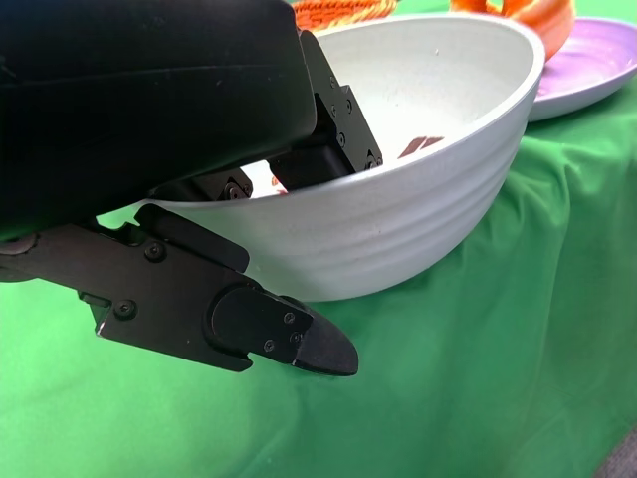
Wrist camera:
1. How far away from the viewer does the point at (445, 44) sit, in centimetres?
Looks like 22.3 centimetres.
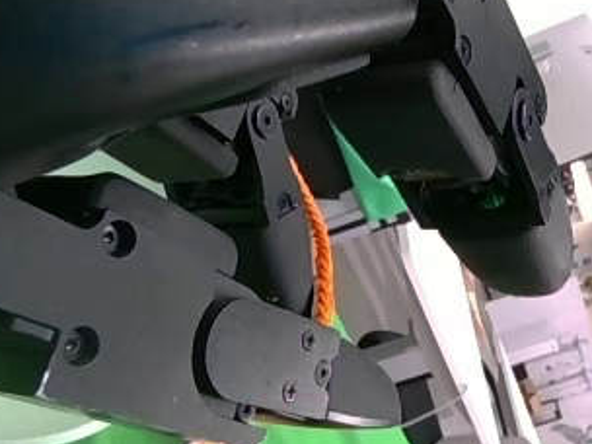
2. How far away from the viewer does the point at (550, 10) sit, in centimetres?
Looks like 205.9 centimetres.
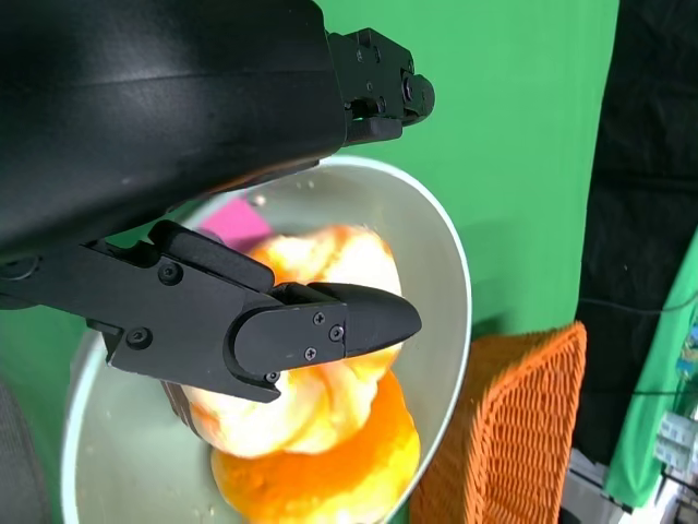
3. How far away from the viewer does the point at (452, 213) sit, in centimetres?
Looks like 37.2 centimetres.
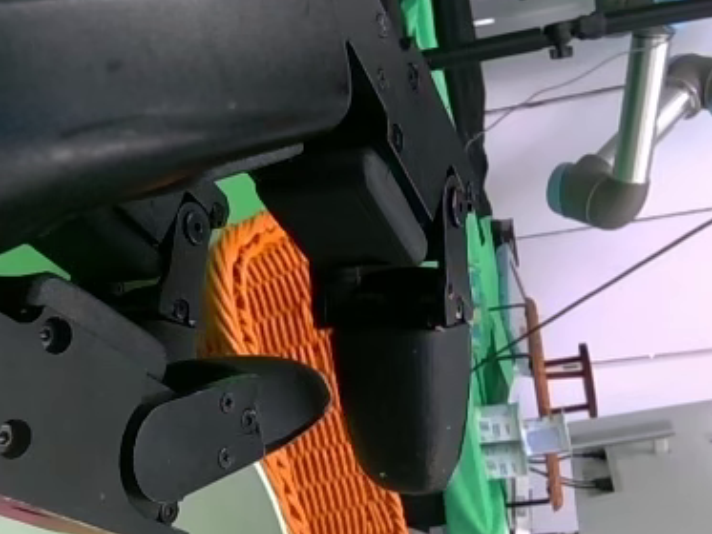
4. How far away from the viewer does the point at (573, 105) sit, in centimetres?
Looks like 185.8 centimetres.
